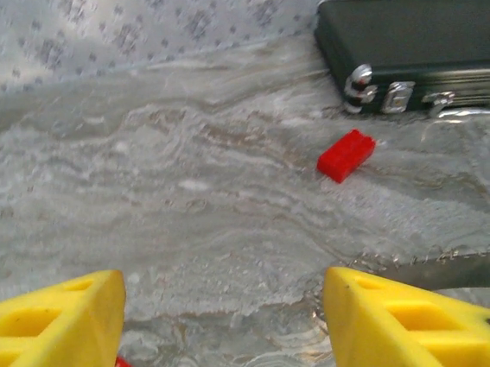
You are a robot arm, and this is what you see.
Which edge of the metal tag seen at (400,91), right or left as the camera sees it, should a person grab to hold it at the end farthest from the gripper?
right
If I add a logo on one half, which half makes it overlap the red block seen at (337,163), left or right?
right
Camera's-eye view: which sideways move, right or left, would risk hitting the metal tag seen at (400,91)?
right
